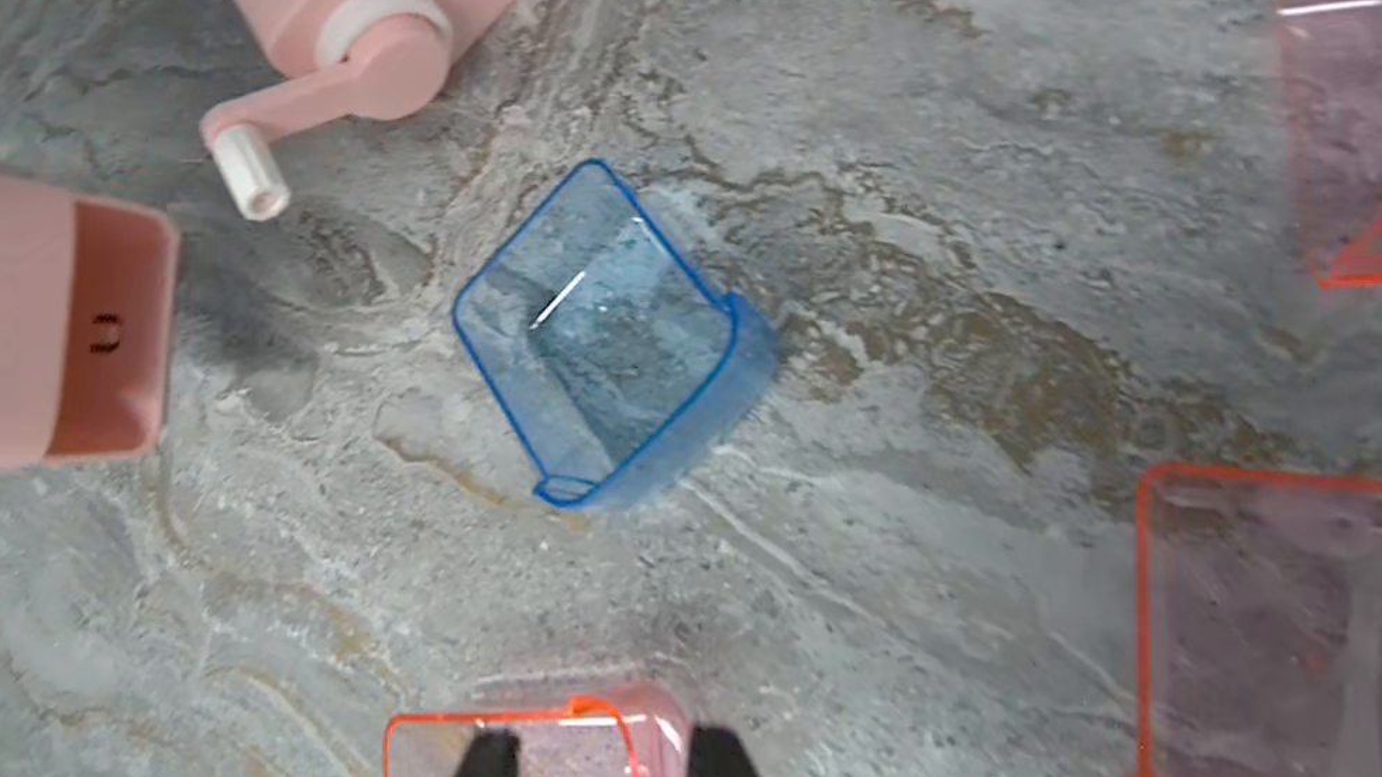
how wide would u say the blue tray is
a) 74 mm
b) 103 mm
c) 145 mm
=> a
